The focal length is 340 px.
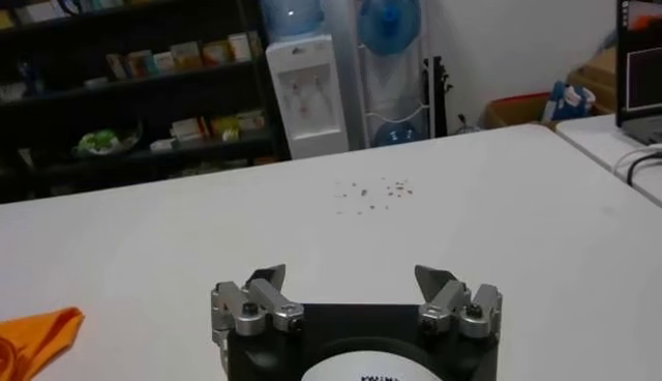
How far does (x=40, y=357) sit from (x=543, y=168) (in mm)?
671

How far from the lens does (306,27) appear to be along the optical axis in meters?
1.53

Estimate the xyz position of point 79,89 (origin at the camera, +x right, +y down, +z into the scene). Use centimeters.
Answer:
(-128.9, -53.3, 170.2)

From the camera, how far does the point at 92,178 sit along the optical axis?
2.15 meters

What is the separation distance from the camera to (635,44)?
0.51m

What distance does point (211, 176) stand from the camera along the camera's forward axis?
669 millimetres

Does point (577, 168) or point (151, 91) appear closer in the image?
point (577, 168)

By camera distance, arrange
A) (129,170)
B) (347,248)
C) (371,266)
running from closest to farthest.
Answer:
(371,266)
(347,248)
(129,170)

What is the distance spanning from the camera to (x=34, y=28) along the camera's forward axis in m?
1.59

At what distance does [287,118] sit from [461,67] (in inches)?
40.45

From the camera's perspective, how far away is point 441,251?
0.40m

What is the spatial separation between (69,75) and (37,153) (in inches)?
19.66

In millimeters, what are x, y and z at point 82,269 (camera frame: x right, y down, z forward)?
(-365, 108, 487)

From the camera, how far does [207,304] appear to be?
0.39 m

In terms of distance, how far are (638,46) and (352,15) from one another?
121.5 centimetres

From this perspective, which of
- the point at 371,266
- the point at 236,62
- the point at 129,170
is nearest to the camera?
the point at 371,266

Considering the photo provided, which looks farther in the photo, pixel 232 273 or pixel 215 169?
pixel 215 169

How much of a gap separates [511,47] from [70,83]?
2473mm

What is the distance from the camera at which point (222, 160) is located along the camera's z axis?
2.09m

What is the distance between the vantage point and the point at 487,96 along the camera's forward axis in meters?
1.96

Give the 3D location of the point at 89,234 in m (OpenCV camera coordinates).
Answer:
(-0.410, 0.066, 0.564)

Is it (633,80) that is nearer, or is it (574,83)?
(633,80)

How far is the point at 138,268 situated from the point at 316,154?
1.31m
